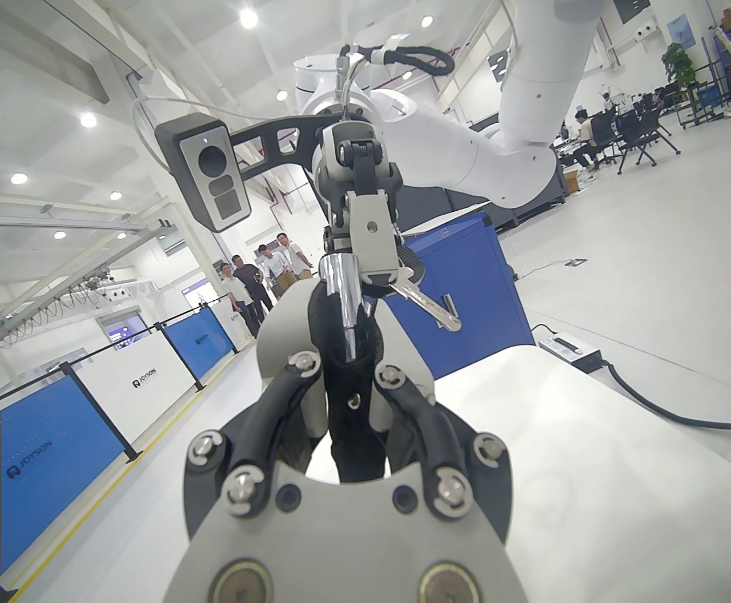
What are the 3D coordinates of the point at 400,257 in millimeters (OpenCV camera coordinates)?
(28, -27, 151)

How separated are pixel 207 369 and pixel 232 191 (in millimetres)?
4941

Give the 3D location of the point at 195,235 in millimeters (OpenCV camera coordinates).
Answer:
(-2824, -1301, 4934)

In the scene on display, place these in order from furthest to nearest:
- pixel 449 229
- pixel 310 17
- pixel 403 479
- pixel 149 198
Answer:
1. pixel 149 198
2. pixel 310 17
3. pixel 449 229
4. pixel 403 479

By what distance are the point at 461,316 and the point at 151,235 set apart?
597.4 cm

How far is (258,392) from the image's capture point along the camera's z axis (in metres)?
2.876

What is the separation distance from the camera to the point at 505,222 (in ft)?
13.418

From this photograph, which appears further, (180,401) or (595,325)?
(180,401)

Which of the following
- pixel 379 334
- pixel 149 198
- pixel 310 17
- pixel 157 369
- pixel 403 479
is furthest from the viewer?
pixel 149 198

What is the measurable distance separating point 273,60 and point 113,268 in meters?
4.988

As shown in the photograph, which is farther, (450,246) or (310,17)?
(310,17)

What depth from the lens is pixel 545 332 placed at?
151.1 cm

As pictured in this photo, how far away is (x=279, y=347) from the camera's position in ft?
0.319

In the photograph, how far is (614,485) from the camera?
26.1 cm

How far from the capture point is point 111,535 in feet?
5.354

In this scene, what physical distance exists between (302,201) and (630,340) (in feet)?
21.535

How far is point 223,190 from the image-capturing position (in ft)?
0.593

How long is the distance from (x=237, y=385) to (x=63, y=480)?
176.0 centimetres

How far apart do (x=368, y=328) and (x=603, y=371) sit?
151.3 cm

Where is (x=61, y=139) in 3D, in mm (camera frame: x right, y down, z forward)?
(-3903, -2272, 3323)

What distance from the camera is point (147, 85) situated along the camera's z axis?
358.4 centimetres

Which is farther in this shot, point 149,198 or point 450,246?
point 149,198

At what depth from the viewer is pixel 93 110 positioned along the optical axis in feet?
11.153
